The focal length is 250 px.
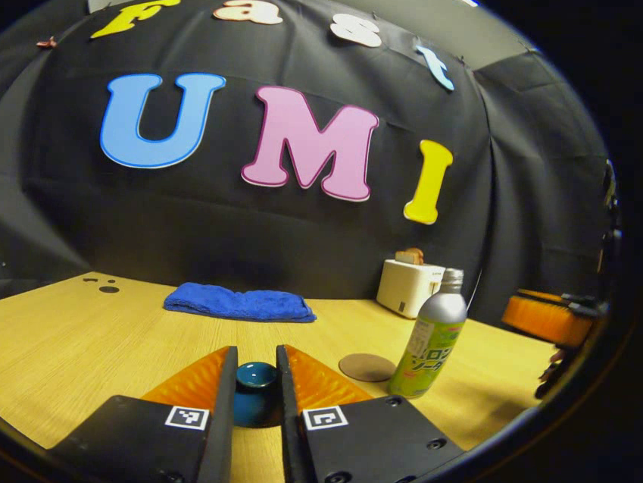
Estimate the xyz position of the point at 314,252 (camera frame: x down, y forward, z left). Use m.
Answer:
(0.038, 0.721, 0.019)

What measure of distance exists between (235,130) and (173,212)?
0.984 feet

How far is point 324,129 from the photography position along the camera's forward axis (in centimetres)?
64.2

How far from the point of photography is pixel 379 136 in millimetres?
708

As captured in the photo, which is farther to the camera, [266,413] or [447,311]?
[447,311]

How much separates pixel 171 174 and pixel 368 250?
635mm

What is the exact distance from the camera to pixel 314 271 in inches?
29.03

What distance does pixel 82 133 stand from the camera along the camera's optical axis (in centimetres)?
34.6

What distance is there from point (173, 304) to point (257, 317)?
7.54 inches

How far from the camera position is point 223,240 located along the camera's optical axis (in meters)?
0.617

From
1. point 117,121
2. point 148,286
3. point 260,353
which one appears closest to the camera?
point 260,353

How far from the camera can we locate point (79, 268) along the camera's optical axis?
1.507 feet

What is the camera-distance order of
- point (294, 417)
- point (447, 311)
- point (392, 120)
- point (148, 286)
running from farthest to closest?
point (392, 120) → point (148, 286) → point (447, 311) → point (294, 417)

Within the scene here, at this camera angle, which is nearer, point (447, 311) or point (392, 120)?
point (447, 311)

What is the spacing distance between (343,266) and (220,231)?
1.285ft

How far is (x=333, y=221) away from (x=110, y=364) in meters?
0.655

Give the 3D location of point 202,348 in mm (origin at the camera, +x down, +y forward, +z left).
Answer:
(196, 320, 177)

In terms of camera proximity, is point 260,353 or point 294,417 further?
point 260,353

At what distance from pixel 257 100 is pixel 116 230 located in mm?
573

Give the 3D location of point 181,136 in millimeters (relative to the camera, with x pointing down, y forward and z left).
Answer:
(-307, 494, 340)

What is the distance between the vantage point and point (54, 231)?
373mm

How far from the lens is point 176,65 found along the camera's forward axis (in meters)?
0.424

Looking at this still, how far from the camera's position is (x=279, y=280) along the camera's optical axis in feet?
2.318
